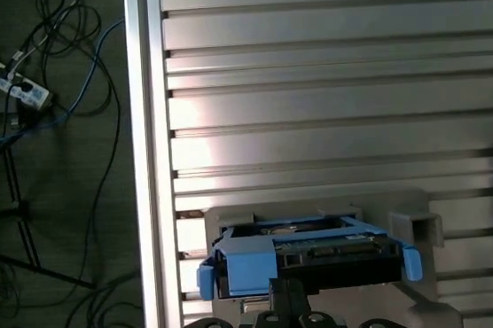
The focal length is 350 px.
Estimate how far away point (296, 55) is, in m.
0.349
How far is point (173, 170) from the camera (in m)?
0.345
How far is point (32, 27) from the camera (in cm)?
116.5
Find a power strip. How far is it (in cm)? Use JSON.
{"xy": [37, 97], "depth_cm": 114.3}
